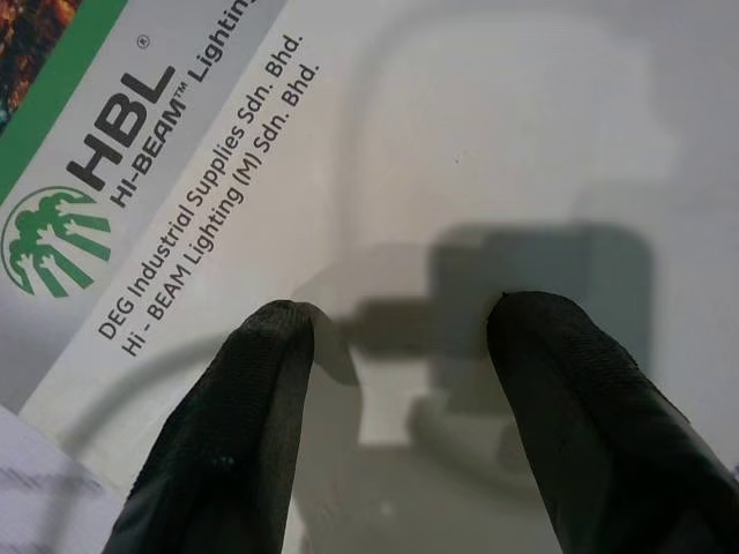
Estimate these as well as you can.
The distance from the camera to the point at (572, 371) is 0.070 metres.
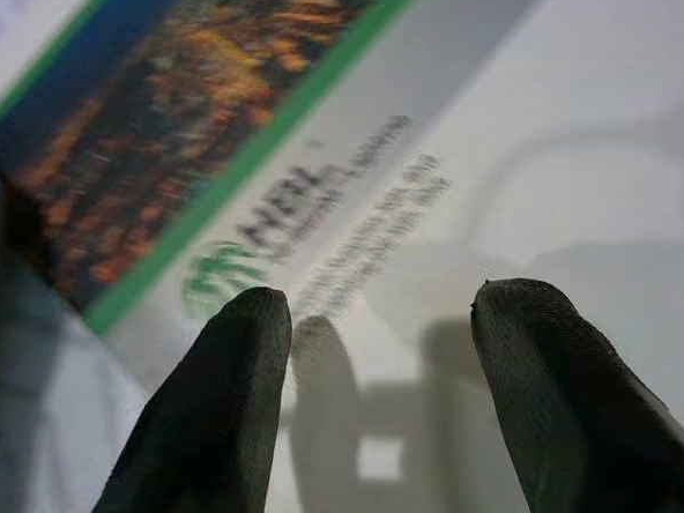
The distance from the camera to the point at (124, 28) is 0.155 metres.
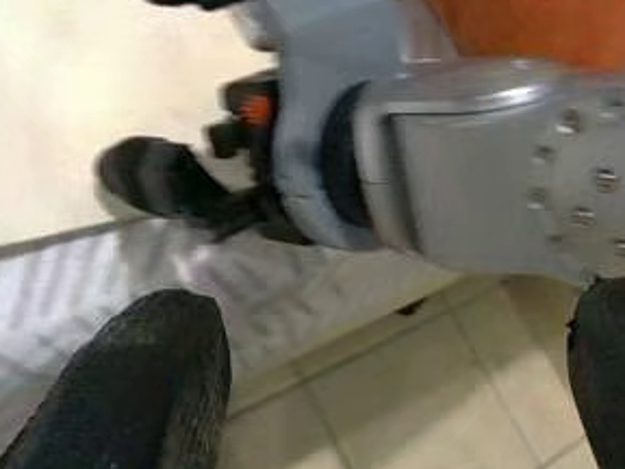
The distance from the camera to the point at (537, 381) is 0.936 metres.
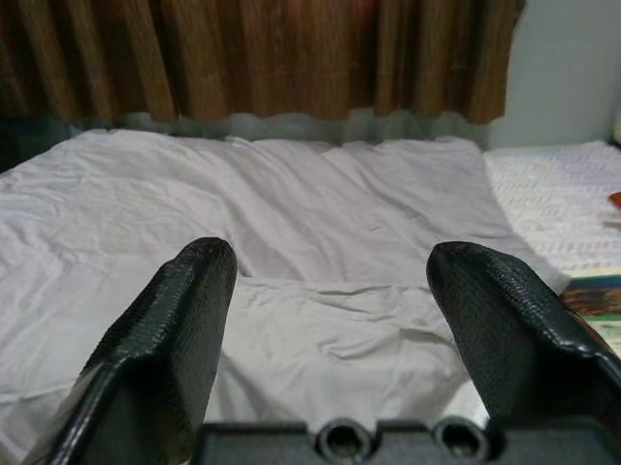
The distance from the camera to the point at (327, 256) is 0.671 metres.
